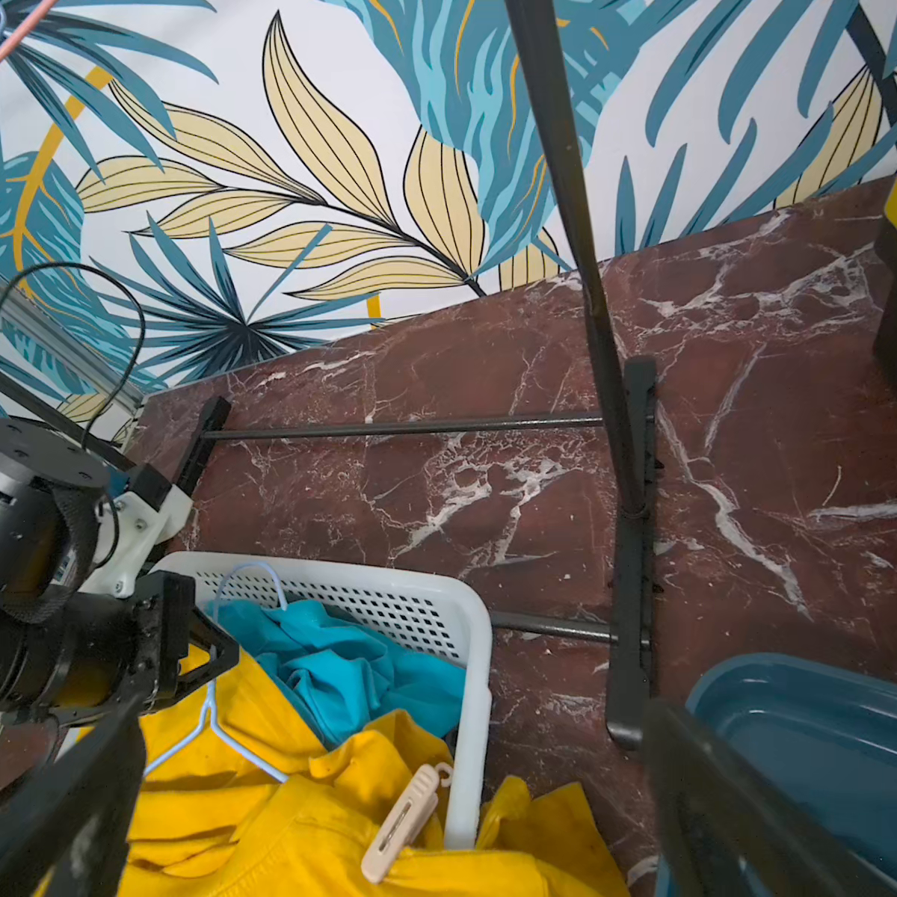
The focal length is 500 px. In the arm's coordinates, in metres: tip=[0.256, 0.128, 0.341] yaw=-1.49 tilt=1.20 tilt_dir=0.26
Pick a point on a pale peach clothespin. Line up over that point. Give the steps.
Pale peach clothespin: pixel (415, 805)
Going straight down, the gripper lands at: (603, 846)
Error right in the image: about -0.080 m
Error up in the image: about 0.012 m
Image right, in the arm's axes = (cos(yaw), sin(yaw)) = (cos(-1.49), sin(-1.49)) = (0.081, -0.997)
Image up, in the arm's axes = (-sin(yaw), cos(yaw)) = (0.997, 0.081)
Move = error right * image right + error up * image up = -0.080 * (0.081, -0.997) + 0.012 * (0.997, 0.081) = (0.005, 0.081) m
Goal = tip + move = (0.256, 0.128) + (0.005, 0.081) = (0.261, 0.209) m
Length of the move = sqrt(0.005^2 + 0.081^2) = 0.081 m
Lined up to begin with (within 0.02 m)? 0.081 >= 0.02, so no
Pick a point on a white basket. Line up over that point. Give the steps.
White basket: pixel (421, 608)
Going straight down, the gripper lands at: (603, 846)
Error right in the image: about -0.088 m
Error up in the image: about 0.129 m
Image right, in the arm's axes = (cos(yaw), sin(yaw)) = (cos(-1.49), sin(-1.49)) = (0.081, -0.997)
Image up, in the arm's axes = (-sin(yaw), cos(yaw)) = (0.997, 0.081)
Move = error right * image right + error up * image up = -0.088 * (0.081, -0.997) + 0.129 * (0.997, 0.081) = (0.121, 0.098) m
Goal = tip + move = (0.256, 0.128) + (0.121, 0.098) = (0.377, 0.226) m
Length of the move = sqrt(0.121^2 + 0.098^2) = 0.156 m
Lined up to begin with (within 0.02 m)? 0.156 >= 0.02, so no
